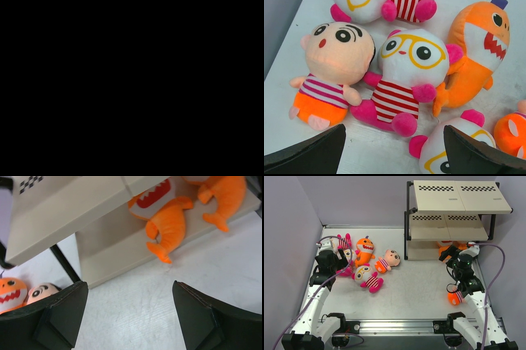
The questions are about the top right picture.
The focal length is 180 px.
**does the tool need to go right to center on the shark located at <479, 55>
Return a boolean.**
True

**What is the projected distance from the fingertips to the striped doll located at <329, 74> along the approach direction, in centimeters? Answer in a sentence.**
The forward offset of the striped doll located at <329, 74> from the gripper's fingertips along the approach axis is 11.9 cm.

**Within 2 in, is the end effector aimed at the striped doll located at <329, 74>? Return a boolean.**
False

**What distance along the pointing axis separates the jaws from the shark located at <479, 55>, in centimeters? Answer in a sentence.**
The approach depth from the fingertips to the shark located at <479, 55> is about 17.8 cm.

